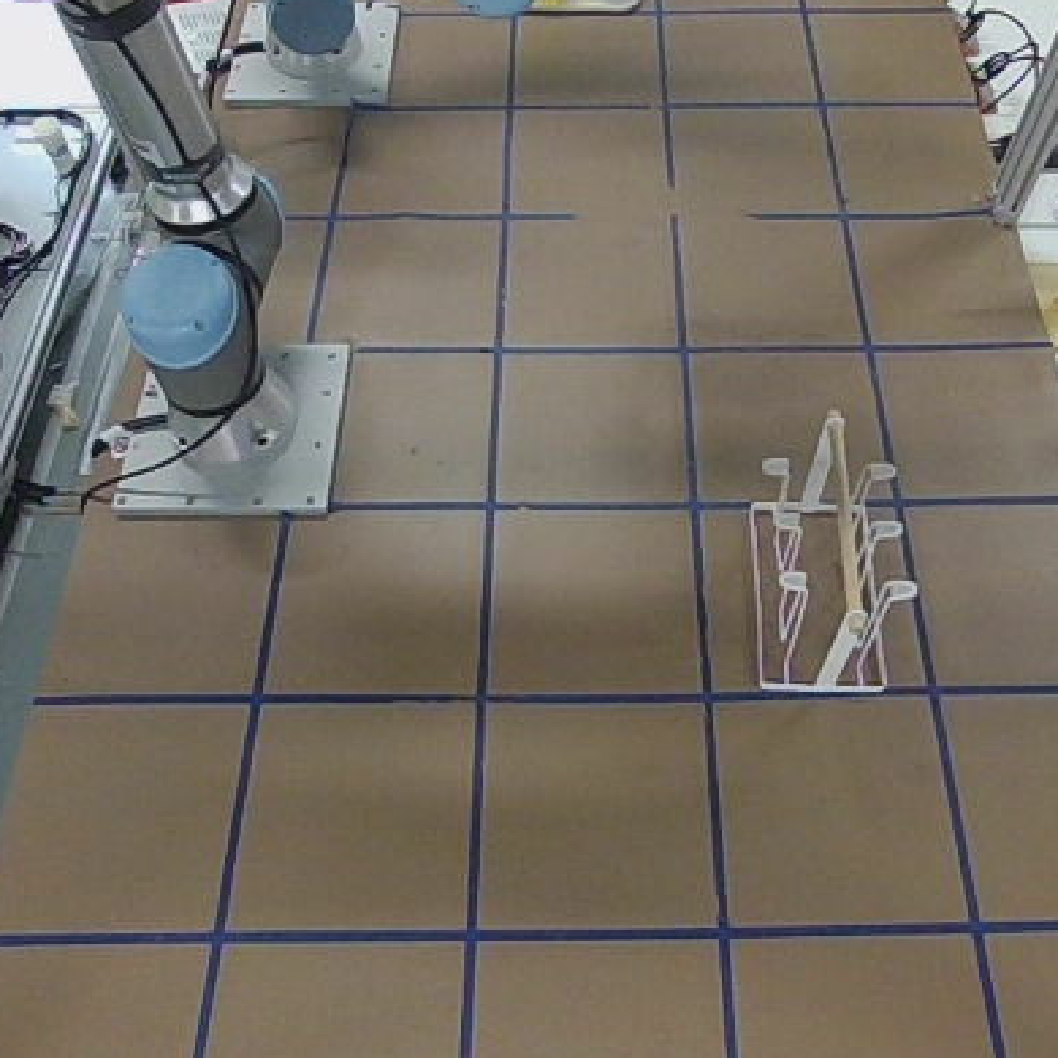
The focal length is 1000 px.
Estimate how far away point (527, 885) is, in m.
0.968
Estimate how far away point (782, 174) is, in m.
1.460
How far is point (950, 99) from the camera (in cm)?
154.7
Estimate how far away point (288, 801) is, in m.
1.009
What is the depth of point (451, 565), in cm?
114.2
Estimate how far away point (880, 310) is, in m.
1.329
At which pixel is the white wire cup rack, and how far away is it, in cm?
(823, 598), 111.5 cm
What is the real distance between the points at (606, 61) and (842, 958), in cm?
135.8
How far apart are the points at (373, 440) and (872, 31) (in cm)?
109.5
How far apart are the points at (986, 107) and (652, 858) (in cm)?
129.3
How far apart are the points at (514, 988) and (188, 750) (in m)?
0.413
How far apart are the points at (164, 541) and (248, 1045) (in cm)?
55.7
